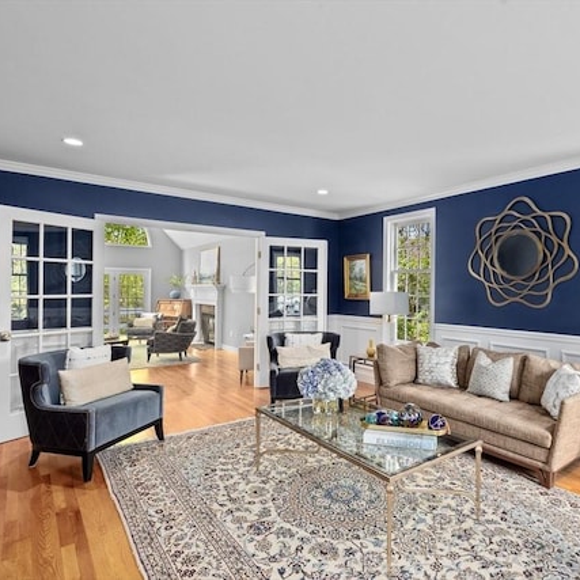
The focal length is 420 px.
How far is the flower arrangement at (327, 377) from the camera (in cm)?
279.5
